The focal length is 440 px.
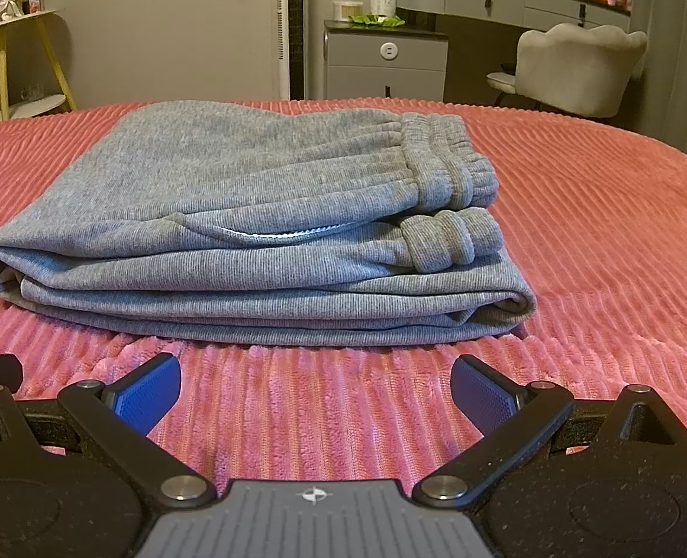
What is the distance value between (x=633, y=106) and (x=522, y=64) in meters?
0.55

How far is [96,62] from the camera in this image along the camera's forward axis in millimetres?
1531

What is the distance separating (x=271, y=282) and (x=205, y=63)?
1765 millimetres

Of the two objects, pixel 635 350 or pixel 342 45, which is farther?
pixel 342 45

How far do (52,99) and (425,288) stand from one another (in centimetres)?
197.9

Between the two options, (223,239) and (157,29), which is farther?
(157,29)

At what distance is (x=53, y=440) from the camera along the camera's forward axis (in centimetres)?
7.6

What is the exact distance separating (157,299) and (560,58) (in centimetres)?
134.6

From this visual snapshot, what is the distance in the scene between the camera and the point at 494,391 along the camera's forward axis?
10.3cm

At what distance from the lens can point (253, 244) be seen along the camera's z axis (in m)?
0.21

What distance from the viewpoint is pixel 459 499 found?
2.28 inches

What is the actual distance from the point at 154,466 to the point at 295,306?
152 mm

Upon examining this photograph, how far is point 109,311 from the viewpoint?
214 mm

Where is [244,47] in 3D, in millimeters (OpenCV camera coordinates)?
(-401, -954, 1604)

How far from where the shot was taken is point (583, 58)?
1066 mm

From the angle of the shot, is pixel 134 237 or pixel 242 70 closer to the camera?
pixel 134 237

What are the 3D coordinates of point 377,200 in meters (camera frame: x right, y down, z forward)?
(0.018, -0.041, 0.225)

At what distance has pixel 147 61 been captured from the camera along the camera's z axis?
157.6cm

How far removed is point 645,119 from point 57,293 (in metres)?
1.76

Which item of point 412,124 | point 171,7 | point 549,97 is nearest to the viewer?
point 412,124

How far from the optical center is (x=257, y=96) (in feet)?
5.68

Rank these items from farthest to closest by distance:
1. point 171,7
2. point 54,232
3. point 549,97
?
point 171,7 > point 549,97 > point 54,232

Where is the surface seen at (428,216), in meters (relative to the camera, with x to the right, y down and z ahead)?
(0.046, -0.033, 0.234)
